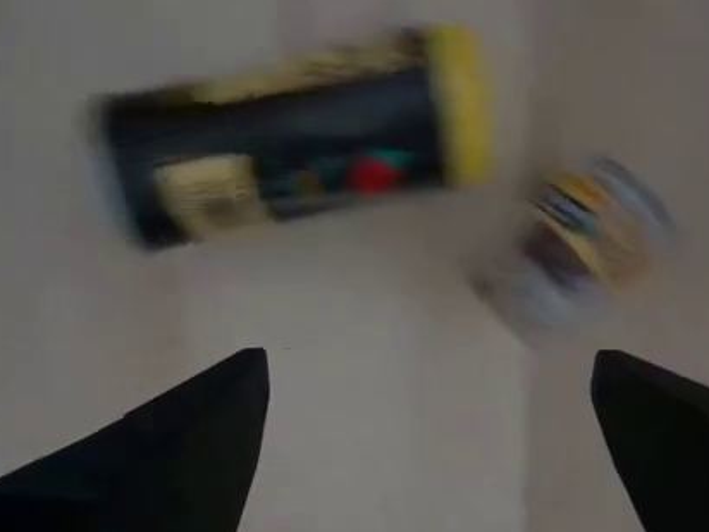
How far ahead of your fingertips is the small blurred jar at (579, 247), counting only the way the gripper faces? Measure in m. 0.066m
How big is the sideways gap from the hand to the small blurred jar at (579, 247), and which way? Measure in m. 0.051m right
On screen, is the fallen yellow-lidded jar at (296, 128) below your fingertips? no
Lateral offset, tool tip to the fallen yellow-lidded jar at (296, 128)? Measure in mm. 32mm left
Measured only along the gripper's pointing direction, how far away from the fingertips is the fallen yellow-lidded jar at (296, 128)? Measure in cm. 5.8cm
